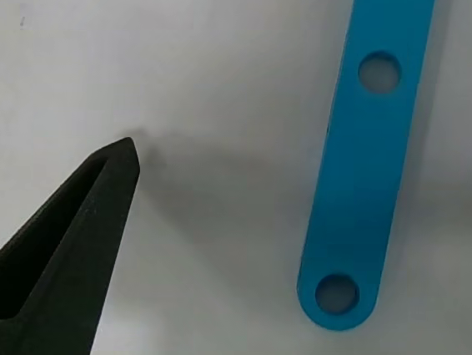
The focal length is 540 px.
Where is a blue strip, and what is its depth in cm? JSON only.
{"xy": [364, 148], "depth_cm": 12.2}
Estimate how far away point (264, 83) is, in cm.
13.3
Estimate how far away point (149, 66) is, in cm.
13.4
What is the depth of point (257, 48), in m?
0.133
